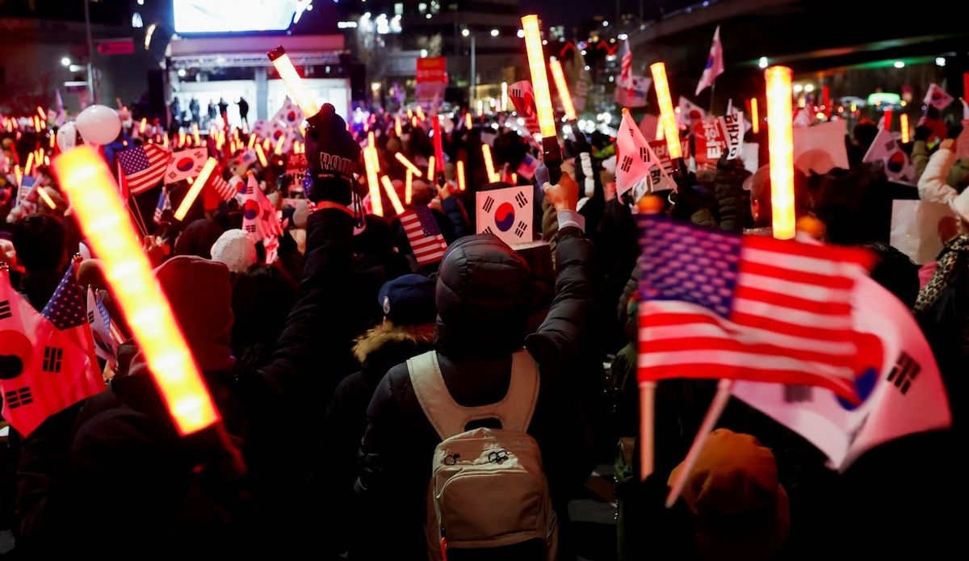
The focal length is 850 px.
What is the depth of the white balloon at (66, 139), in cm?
1003.9
